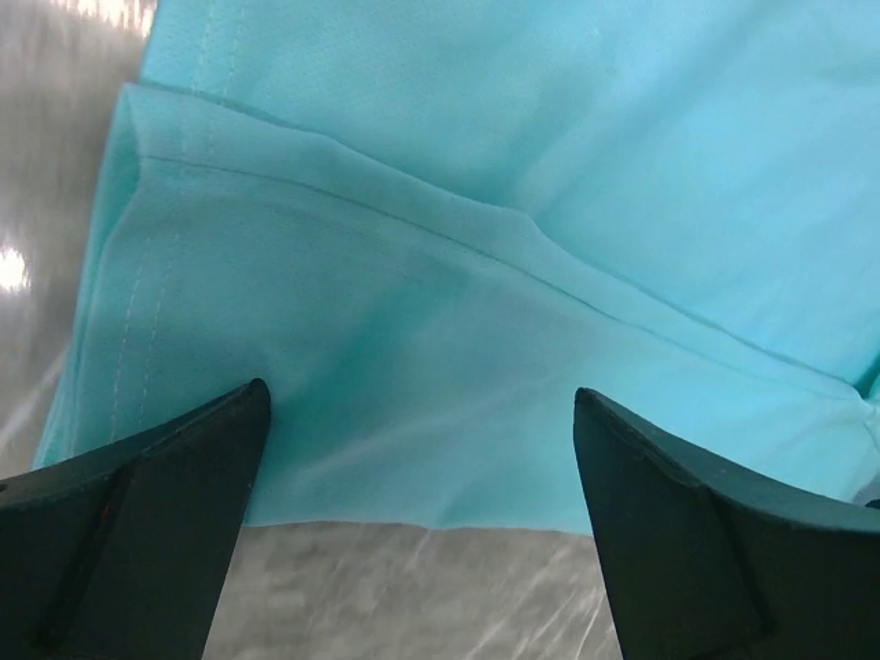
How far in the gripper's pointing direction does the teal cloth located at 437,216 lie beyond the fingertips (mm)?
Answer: Approximately 41 millimetres.
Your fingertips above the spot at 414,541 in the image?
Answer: Yep.
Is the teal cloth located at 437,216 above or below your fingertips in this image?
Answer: Above.
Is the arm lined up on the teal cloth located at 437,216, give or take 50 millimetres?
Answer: Yep.
